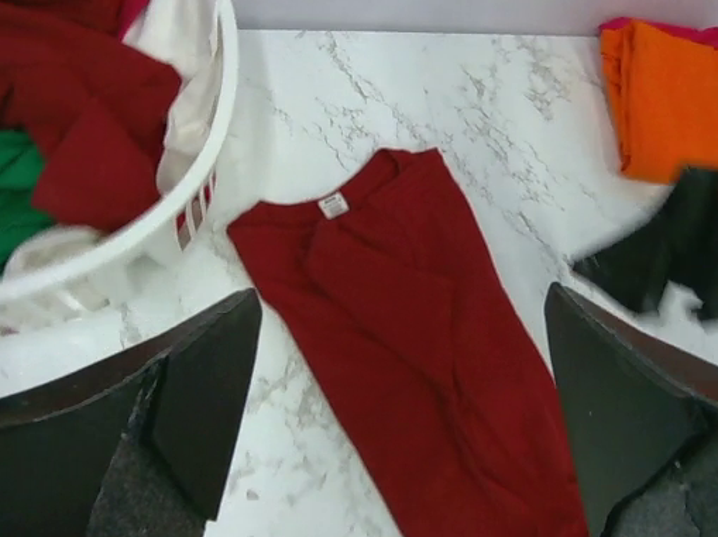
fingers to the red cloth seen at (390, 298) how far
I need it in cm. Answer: 37.4
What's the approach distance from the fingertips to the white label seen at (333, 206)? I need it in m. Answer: 0.292
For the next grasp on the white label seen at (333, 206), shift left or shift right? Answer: left
